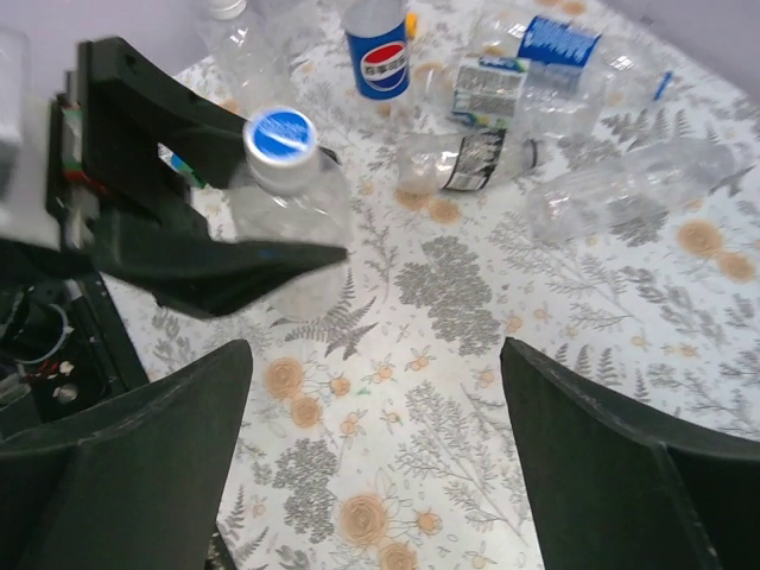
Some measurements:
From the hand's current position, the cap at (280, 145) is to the left.
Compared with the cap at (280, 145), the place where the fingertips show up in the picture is lower.
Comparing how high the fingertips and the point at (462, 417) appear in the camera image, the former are higher.
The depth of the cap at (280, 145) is 19.4 centimetres.
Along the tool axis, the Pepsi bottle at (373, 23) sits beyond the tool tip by 36.3 centimetres.
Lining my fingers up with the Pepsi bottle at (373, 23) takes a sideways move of 0.6 centimetres to the left.
